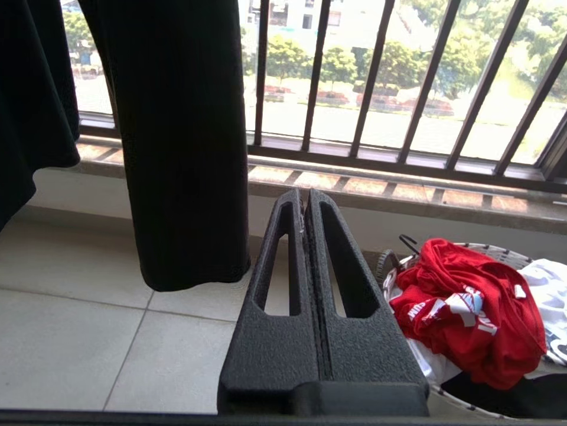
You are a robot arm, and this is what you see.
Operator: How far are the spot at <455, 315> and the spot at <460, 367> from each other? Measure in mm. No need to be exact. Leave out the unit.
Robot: 81
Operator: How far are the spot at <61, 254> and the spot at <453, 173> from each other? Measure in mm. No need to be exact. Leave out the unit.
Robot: 1087
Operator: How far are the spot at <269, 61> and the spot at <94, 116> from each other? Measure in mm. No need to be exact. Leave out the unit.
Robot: 503
